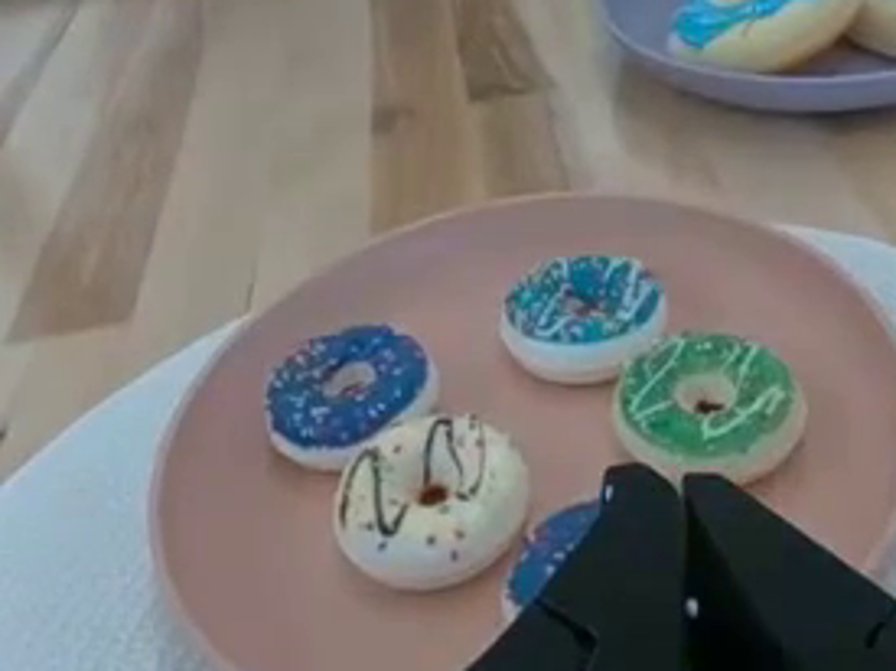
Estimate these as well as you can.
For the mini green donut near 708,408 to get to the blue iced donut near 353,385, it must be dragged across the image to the left.
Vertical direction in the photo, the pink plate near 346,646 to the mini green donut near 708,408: up.
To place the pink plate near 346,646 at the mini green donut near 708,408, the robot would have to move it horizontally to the right in the image.
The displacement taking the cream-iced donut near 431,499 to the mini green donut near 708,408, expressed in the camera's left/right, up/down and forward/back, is 7.1cm to the right, 2.2cm up and 1.2cm forward.
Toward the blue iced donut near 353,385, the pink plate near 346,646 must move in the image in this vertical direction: up.
